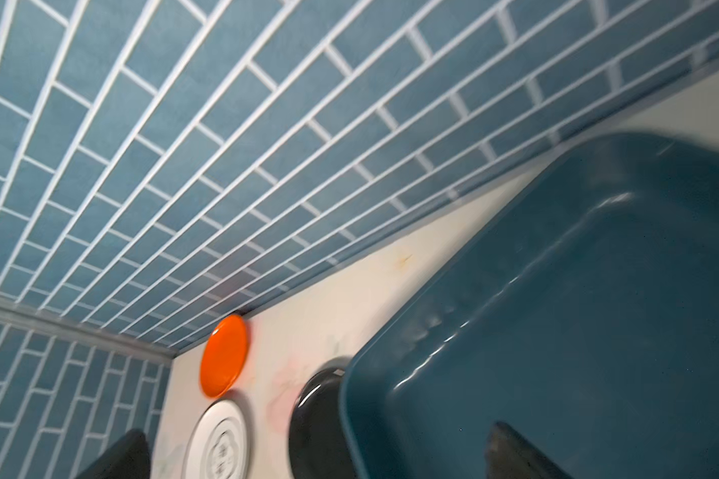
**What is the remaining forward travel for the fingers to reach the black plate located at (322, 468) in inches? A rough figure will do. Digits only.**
8

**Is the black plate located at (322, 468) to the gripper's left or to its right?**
right

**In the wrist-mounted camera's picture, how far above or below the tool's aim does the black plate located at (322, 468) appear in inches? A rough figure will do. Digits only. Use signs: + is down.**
13

